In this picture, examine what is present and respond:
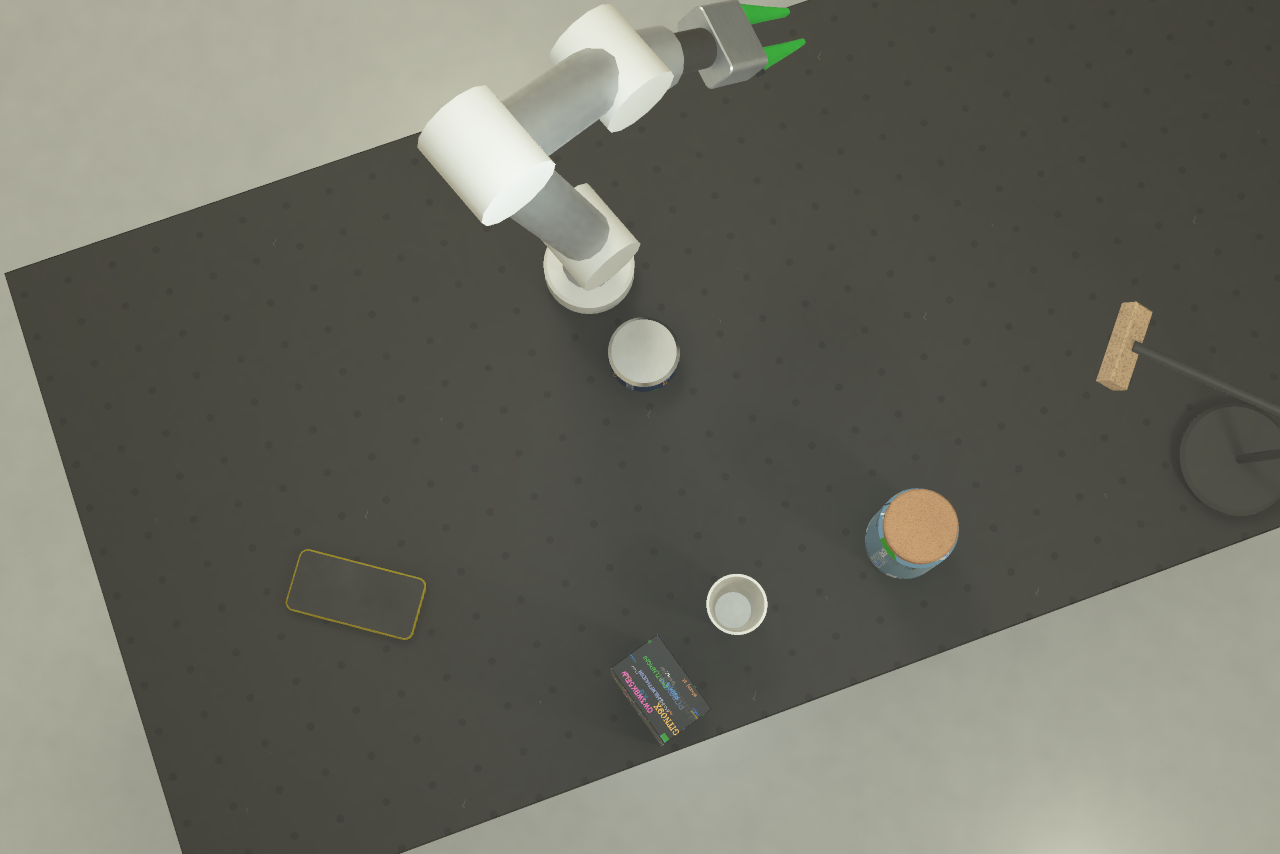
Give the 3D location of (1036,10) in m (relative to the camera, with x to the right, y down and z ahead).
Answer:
(0.495, -0.520, 2.202)

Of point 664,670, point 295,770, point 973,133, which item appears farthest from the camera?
point 973,133

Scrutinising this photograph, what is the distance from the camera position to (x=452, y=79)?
300.7 cm

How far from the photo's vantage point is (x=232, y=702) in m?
2.031

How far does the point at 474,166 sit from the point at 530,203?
136mm

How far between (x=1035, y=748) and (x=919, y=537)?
99.8 centimetres

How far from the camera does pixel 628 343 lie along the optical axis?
208.0 centimetres

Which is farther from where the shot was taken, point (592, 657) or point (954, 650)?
point (954, 650)

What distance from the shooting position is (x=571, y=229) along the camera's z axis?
1800 millimetres

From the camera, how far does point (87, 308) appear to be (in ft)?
6.953

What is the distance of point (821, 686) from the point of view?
2.040 meters

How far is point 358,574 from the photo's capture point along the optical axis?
205.2 centimetres

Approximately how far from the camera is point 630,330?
6.835ft

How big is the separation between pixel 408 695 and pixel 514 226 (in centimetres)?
57.5

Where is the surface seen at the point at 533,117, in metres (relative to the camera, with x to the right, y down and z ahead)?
(-0.094, -0.273, 1.554)

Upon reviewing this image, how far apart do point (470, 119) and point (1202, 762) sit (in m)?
1.834

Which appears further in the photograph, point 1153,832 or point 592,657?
point 1153,832
